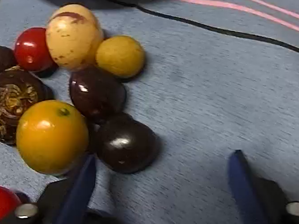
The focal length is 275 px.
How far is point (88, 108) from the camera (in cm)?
13.9
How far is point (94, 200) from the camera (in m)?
0.131
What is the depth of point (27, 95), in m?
0.147
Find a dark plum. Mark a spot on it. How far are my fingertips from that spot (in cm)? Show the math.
Where the fingertips would meet: pixel (166, 162), depth ≈ 12.9 cm
Dark plum: pixel (126, 144), depth ≈ 12.5 cm
Ahead = object depth − fingertip depth = 12.5 − 12.9 = -0.4 cm
Right of the fingertips ≈ -1.8 cm
Down from the fingertips ≈ -1.0 cm
Distance = √(ahead² + right² + down²) = √((-0.4)² + (-1.8)² + (-1.0)²) = 2.1 cm
